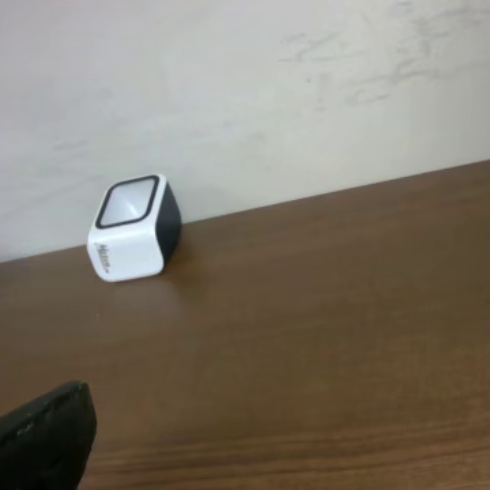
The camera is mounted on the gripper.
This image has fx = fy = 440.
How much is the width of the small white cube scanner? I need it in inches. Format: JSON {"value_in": 4.5}
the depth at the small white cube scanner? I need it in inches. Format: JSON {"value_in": 20.1}
